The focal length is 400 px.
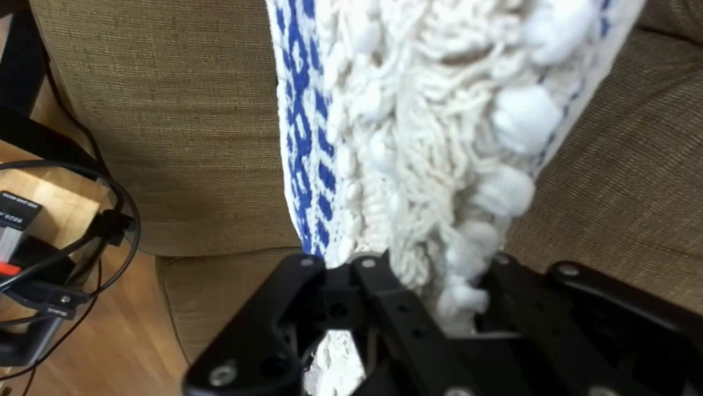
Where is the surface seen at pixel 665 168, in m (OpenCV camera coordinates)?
(0.302, -0.030, 0.392)

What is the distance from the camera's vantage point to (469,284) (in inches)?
4.62

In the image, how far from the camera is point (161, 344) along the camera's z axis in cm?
187.9

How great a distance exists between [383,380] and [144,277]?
171.6 centimetres

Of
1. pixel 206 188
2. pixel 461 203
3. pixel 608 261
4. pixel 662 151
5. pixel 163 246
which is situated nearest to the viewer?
pixel 461 203

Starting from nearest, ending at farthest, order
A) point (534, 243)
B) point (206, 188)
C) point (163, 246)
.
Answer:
point (534, 243) → point (206, 188) → point (163, 246)

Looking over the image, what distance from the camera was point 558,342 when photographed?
0.274 ft

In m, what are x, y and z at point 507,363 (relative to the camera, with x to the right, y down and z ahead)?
(0.033, 0.035, 0.087)

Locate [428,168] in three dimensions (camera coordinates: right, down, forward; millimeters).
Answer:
(20, -9, 112)

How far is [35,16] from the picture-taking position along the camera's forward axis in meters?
0.554

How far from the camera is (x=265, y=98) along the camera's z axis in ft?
2.103

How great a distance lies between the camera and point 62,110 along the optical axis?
0.642 m

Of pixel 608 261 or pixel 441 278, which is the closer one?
pixel 441 278

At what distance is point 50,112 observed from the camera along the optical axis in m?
0.646

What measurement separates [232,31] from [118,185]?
0.267m

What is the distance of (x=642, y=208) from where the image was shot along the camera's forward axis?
410mm

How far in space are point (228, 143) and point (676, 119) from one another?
1.968 ft

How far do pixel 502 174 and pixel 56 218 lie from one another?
21.36 inches

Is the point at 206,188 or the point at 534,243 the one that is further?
the point at 206,188

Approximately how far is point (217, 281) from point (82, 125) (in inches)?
16.66

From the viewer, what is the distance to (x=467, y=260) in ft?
0.371

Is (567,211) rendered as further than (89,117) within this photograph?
No

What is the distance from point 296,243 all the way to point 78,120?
17.79 inches
